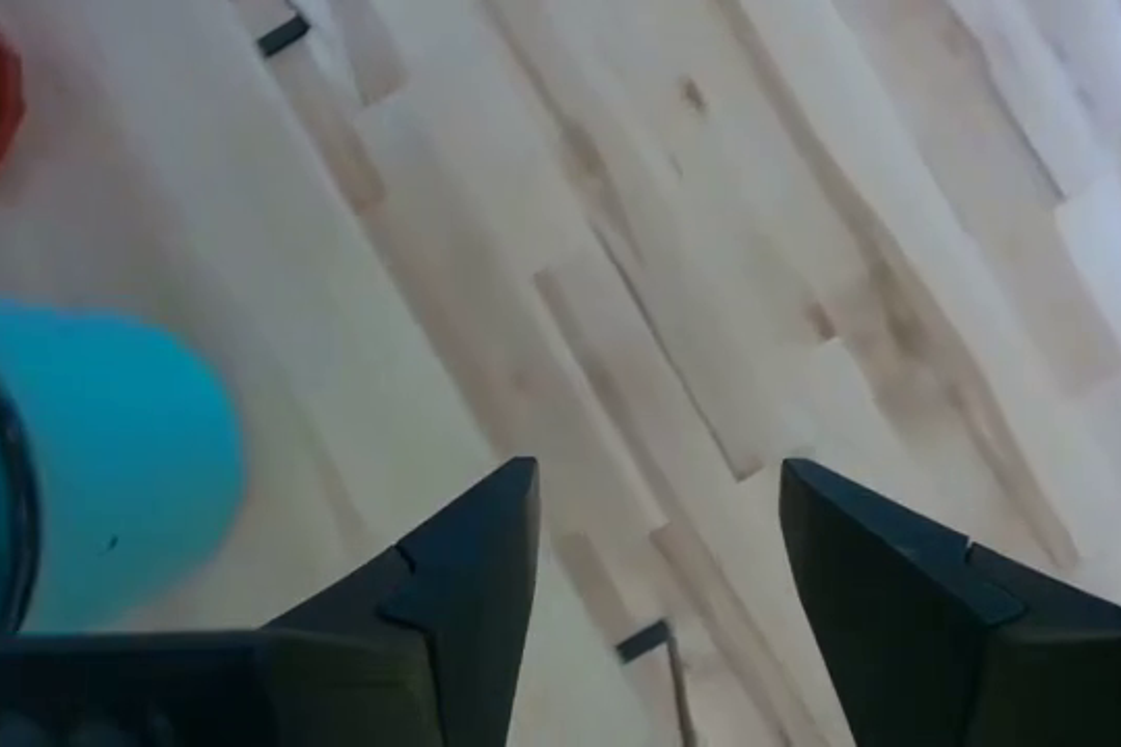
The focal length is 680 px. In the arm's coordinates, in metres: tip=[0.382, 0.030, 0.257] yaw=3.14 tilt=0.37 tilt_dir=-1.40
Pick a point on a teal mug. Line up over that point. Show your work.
Teal mug: at (77, 467)
Going straight down, the gripper lands at: (668, 410)
Offset right in the picture ~ -0.137 m
Offset up in the picture ~ -0.003 m
Picture right, in the arm's axes = (cos(yaw), sin(yaw)) = (cos(3.14), sin(3.14)) = (-1.000, 0.002)
Picture up, in the arm's axes = (-sin(yaw), cos(yaw)) = (-0.002, -1.000)
Move = offset right * picture right + offset up * picture up = -0.137 * (-1.000, 0.002) + (-0.003) * (-0.002, -1.000) = (0.137, 0.003) m
Target = tip + move = (0.382, 0.030) + (0.137, 0.003) = (0.519, 0.033) m
Length of the move = sqrt(0.137**2 + 0.003**2) = 0.137 m
Lined up to begin with (within 0.02 m)? 0.137 >= 0.02, so no
